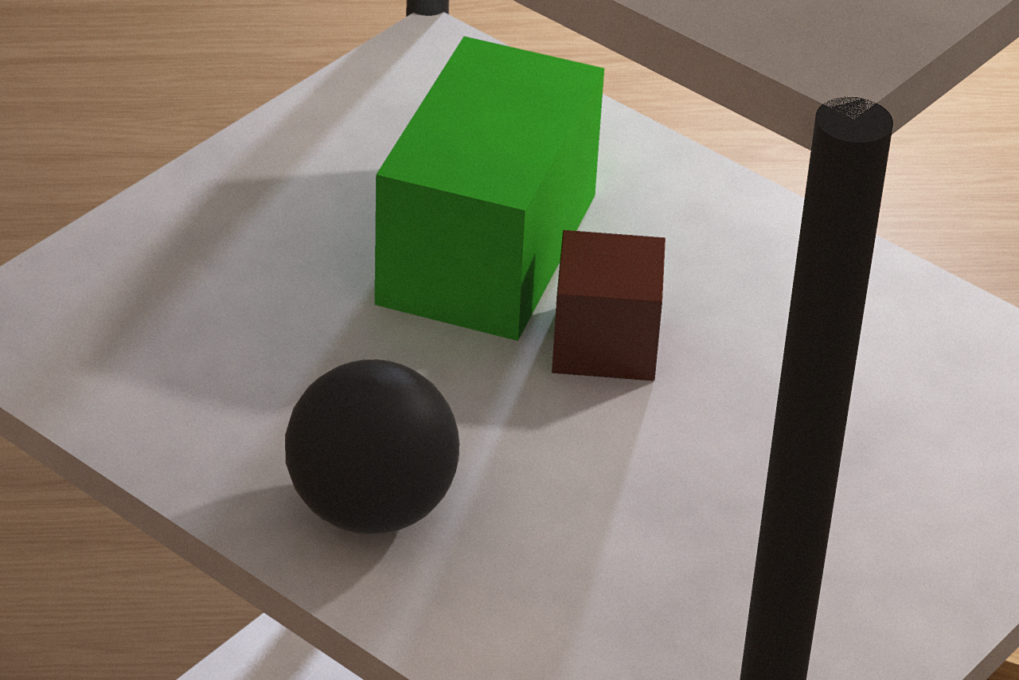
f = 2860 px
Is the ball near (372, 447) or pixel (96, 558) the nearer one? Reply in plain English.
The nearer to the camera, of the ball near (372, 447) and pixel (96, 558), is the ball near (372, 447).
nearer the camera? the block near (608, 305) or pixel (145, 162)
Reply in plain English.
For the block near (608, 305) versus pixel (145, 162), closer to the camera is the block near (608, 305).
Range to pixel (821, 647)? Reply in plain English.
The camera's distance to pixel (821, 647) comes out to 35.7 inches.
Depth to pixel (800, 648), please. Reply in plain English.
Relative to the camera, pixel (800, 648) sits at a depth of 29.5 inches.
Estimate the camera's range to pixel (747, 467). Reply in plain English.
Seen from the camera, pixel (747, 467) lies at a depth of 38.1 inches.
